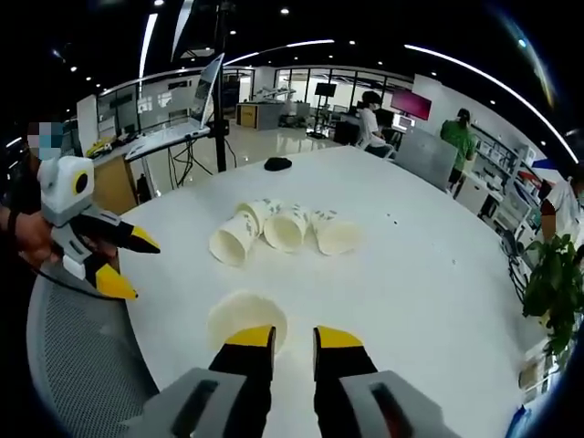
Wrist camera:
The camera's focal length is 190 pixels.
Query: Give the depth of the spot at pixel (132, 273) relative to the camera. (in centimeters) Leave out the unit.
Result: 26.6
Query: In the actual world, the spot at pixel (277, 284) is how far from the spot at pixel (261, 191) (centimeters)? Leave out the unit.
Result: 29.6
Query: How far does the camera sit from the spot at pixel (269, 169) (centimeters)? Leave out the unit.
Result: 61.5
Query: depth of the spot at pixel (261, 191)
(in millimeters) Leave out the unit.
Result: 511
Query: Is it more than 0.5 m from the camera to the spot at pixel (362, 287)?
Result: No
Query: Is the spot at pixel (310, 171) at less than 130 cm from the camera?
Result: Yes
